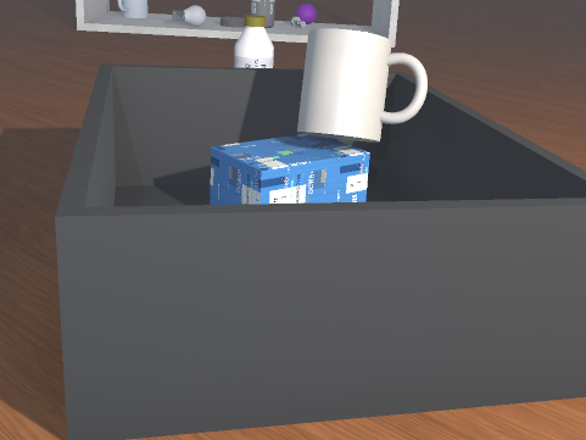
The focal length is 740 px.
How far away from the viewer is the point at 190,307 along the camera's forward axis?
36.0 centimetres

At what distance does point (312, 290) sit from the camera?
369 millimetres

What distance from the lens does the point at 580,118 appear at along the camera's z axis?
1.159 meters

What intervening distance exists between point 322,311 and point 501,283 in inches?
3.84

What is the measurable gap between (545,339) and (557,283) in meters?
0.034

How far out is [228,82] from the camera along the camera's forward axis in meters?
0.713

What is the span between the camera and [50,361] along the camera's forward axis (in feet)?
1.452

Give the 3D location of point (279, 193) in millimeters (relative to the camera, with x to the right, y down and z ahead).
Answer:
(-11, -22, 601)

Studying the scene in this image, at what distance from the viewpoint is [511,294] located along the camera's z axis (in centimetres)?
39.3

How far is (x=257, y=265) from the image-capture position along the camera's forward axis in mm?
358

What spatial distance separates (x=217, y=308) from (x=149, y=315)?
32 millimetres

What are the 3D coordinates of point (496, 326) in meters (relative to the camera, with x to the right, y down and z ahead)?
(0.110, 0.057, 0.399)

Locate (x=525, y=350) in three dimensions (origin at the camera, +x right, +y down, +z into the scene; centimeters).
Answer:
(12.9, 7.2, 40.9)

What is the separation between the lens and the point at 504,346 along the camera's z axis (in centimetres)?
40.5

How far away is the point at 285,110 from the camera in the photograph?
734mm

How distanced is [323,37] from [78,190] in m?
0.317
